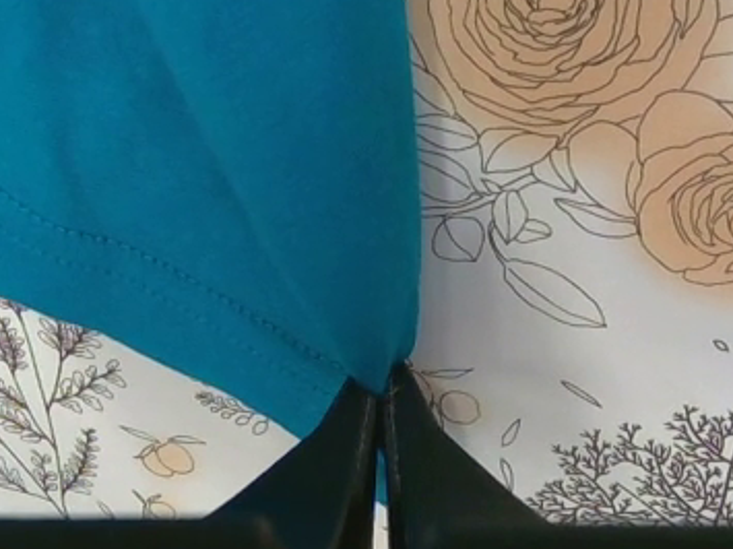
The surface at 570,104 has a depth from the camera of 0.119 meters.
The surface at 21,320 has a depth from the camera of 0.171 meters.
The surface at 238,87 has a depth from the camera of 0.126 meters.
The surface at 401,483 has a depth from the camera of 0.090 meters.
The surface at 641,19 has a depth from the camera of 0.110 meters.
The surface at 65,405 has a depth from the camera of 0.182 meters.
